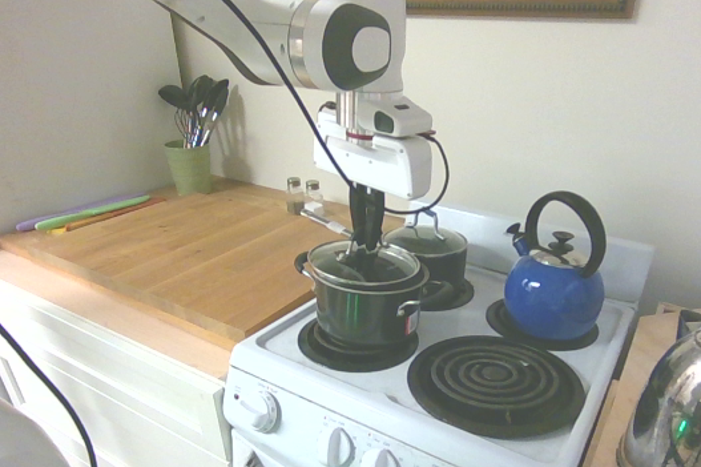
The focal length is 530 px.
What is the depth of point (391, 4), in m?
0.597
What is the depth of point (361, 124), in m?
0.652
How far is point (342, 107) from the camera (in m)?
0.659
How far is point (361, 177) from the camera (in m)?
0.715
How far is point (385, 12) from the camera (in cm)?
59.2
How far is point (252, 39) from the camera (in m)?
0.575
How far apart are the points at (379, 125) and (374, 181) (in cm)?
8.1
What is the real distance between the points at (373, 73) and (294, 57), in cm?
8.5
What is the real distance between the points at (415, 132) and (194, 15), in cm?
26.6
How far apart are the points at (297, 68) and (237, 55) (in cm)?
8.0
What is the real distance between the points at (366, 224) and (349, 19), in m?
0.280
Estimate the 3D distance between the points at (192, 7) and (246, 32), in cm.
7.8
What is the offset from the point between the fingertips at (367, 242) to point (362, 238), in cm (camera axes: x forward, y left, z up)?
-0.6, 0.8, 0.5
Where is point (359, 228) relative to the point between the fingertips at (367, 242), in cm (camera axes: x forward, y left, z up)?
-1.6, 1.1, 1.9
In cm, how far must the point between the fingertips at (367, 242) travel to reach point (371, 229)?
3.2
